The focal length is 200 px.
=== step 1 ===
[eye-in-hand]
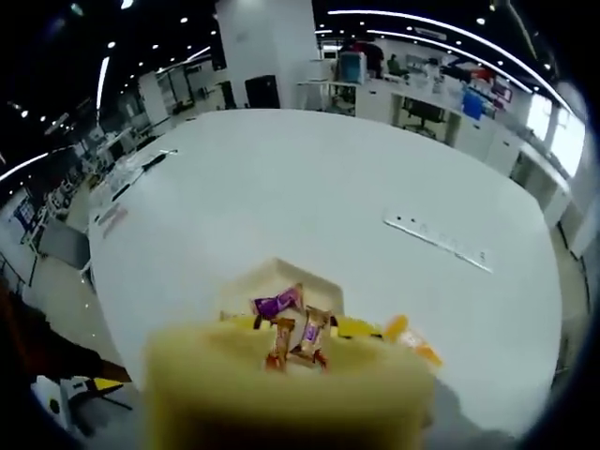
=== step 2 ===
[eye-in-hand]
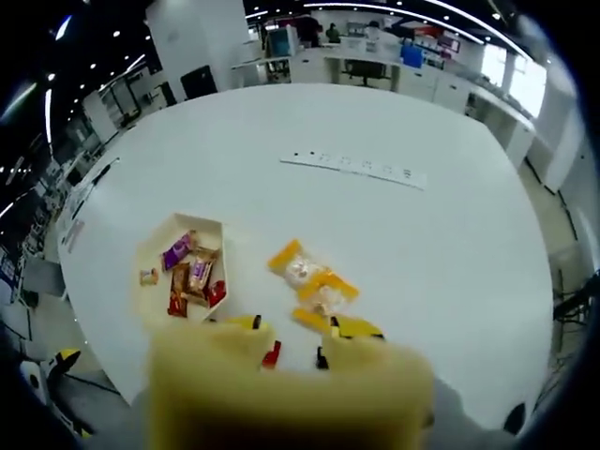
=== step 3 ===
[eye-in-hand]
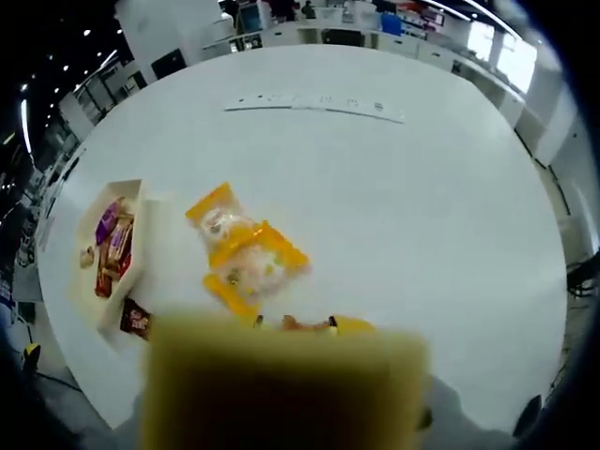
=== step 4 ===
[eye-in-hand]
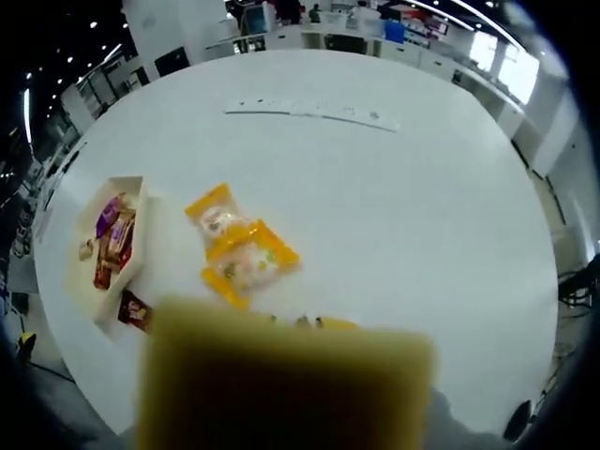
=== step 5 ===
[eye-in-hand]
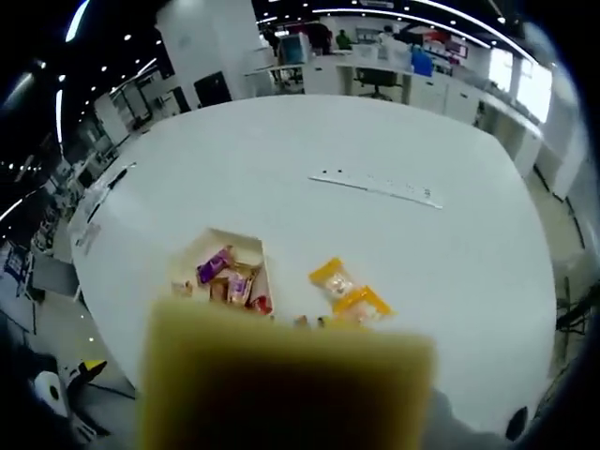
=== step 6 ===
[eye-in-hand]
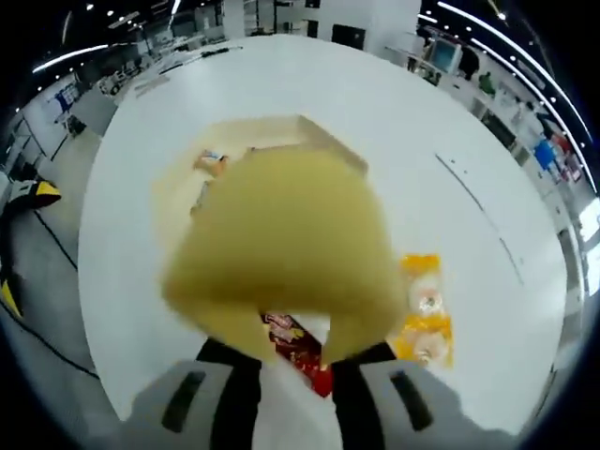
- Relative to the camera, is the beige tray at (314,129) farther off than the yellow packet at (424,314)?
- yes
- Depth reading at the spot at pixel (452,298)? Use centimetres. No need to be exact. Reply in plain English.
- The estimated depth of the spot at pixel (452,298) from the camera is 15 centimeters.
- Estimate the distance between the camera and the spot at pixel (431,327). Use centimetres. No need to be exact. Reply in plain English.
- From the lens, the spot at pixel (431,327) is about 12 centimeters away.
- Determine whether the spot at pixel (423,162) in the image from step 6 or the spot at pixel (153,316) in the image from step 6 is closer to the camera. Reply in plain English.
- Comparing how far the spot at pixel (423,162) in the image from step 6 and the spot at pixel (153,316) in the image from step 6 are from the camera, the nearer is the spot at pixel (153,316) in the image from step 6.
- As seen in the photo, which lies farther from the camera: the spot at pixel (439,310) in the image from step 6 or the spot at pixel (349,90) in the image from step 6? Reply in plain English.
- Seen from the camera, of the spot at pixel (439,310) in the image from step 6 and the spot at pixel (349,90) in the image from step 6 the further one is the spot at pixel (349,90) in the image from step 6.
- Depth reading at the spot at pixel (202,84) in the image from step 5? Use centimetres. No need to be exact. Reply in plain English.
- The camera is separated from the spot at pixel (202,84) in the image from step 5 by 182 centimeters.
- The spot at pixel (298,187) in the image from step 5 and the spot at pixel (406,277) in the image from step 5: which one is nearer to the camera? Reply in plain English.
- In the depth comparison of the spot at pixel (298,187) in the image from step 5 and the spot at pixel (406,277) in the image from step 5, the closer one is the spot at pixel (406,277) in the image from step 5.
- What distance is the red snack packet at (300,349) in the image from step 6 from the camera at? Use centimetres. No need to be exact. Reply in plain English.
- Along the camera's viewing axis, the red snack packet at (300,349) in the image from step 6 is 13 centimeters out.
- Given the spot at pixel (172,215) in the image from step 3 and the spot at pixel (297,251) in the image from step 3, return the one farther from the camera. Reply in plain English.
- Given the spot at pixel (172,215) in the image from step 3 and the spot at pixel (297,251) in the image from step 3, the farther one from the lens is the spot at pixel (172,215) in the image from step 3.
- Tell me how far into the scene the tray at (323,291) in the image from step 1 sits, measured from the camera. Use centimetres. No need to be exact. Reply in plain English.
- The image puts the tray at (323,291) in the image from step 1 at a depth of 28 centimeters.
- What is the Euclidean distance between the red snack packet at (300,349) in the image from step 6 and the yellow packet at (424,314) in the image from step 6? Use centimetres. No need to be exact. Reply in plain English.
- The estimated distance from the yellow packet at (424,314) in the image from step 6 to the red snack packet at (300,349) in the image from step 6 is 10 centimeters.
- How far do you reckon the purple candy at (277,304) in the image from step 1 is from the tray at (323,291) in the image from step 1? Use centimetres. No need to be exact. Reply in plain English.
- Going straight from the purple candy at (277,304) in the image from step 1 to the tray at (323,291) in the image from step 1 covers 7 centimeters.
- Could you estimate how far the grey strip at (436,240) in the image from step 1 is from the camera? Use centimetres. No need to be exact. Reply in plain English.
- The depth of the grey strip at (436,240) in the image from step 1 is 33 centimeters.
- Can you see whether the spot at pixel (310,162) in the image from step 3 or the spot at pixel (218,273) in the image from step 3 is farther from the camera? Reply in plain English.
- Checking the spot at pixel (310,162) in the image from step 3 against the spot at pixel (218,273) in the image from step 3, the farther from the camera turns out to be the spot at pixel (310,162) in the image from step 3.
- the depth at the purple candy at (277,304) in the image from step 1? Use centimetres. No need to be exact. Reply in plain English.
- The estimated depth of the purple candy at (277,304) in the image from step 1 from the camera is 26 centimeters.
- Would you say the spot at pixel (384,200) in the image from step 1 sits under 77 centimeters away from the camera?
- yes
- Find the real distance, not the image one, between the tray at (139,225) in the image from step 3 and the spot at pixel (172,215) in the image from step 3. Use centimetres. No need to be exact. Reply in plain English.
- In the real scene, the tray at (139,225) in the image from step 3 and the spot at pixel (172,215) in the image from step 3 are separated by 4 centimeters, point to point.
